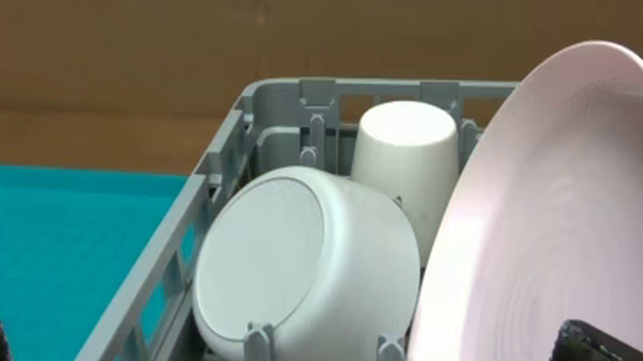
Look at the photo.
Prompt: The bowl located at (309, 286) is how far from the camera?
A) 24 cm B) 49 cm C) 101 cm D) 206 cm
Response: A

Prompt: How far is the plate located at (581, 250) from me, looking through this camera?
A) 11 cm B) 16 cm C) 32 cm D) 22 cm
Response: D

Prompt: Estimate the distance from the camera to the point at (338, 332).
A) 10 cm B) 38 cm C) 15 cm D) 24 cm
Response: D

Prompt: What is the depth value of the point at (189, 325)?
A) 48 cm B) 28 cm
Response: B

Prompt: is the point at (605, 358) behind the point at (565, 248) depth-wise
A) No B) Yes
Response: A

Prompt: Give the depth of the point at (567, 54) relative to the camera.
A) 21 cm B) 40 cm C) 78 cm
Response: A

Prompt: Find the depth of the point at (237, 347).
A) 48 cm B) 25 cm C) 182 cm D) 94 cm
Response: B

